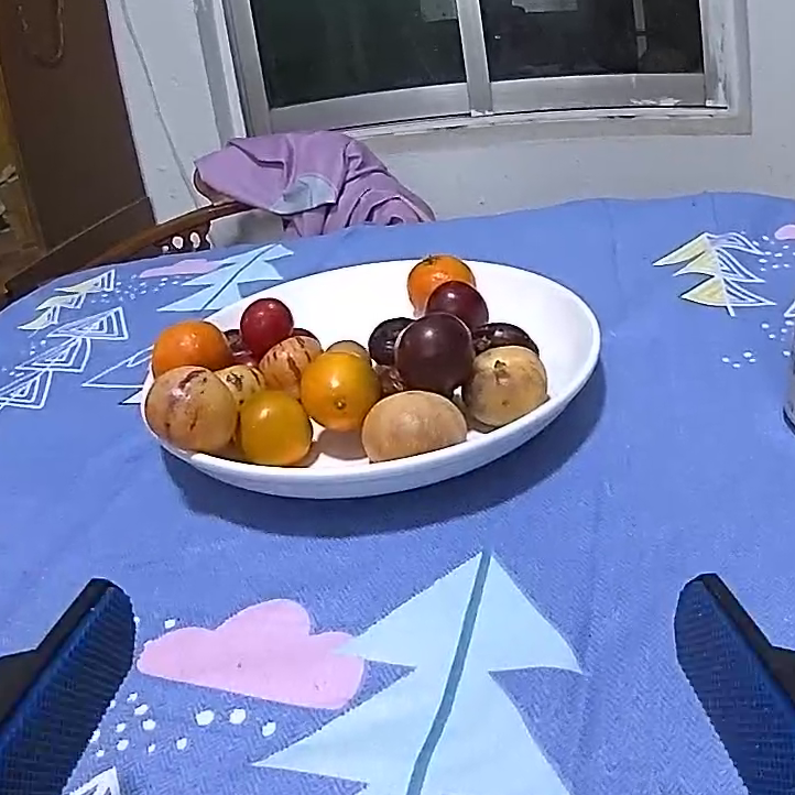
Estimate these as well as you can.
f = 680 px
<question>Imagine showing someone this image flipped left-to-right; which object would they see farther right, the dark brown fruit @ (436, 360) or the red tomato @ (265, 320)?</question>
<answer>the red tomato</answer>
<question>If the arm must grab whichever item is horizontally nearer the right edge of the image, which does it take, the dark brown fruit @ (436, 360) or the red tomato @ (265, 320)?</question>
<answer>the dark brown fruit</answer>
